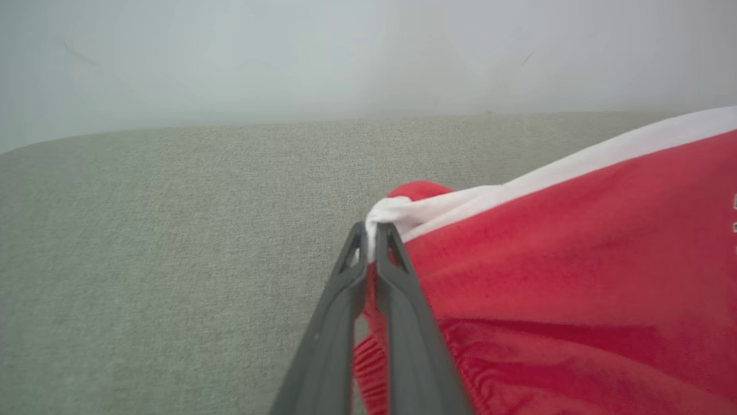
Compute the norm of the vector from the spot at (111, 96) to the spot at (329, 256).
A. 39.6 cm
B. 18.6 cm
A. 39.6 cm
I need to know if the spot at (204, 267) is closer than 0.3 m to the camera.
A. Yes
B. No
A. Yes
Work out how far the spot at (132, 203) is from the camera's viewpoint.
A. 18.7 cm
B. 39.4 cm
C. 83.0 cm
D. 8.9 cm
A. 18.7 cm
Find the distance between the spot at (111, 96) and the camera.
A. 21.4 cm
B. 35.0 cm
B. 35.0 cm
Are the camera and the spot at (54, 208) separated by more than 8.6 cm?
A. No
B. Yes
B. Yes
